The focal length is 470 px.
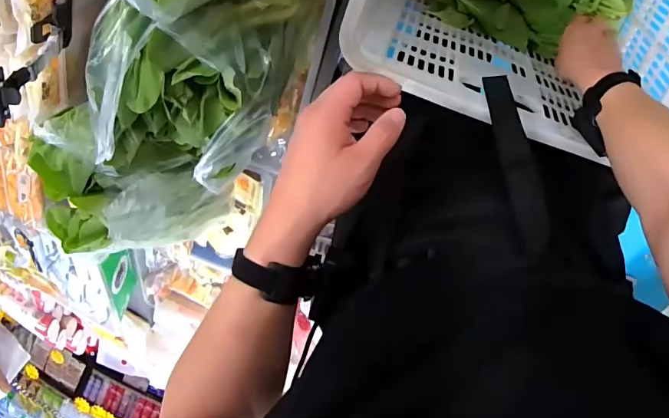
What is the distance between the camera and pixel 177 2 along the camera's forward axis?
34.3 centimetres

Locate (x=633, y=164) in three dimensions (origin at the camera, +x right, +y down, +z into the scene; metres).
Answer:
(0.282, -0.032, 0.384)

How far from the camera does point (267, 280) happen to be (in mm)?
399

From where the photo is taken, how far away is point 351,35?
496 millimetres

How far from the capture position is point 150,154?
535mm

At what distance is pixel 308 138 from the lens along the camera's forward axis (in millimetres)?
386

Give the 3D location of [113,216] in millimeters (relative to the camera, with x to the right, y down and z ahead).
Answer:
(-264, 23, 518)

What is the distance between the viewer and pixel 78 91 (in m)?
0.553

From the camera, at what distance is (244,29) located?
44.6cm

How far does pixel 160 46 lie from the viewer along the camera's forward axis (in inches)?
16.88

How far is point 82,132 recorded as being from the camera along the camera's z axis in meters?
0.492

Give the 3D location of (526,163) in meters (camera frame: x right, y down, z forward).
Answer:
(0.187, -0.042, 0.432)
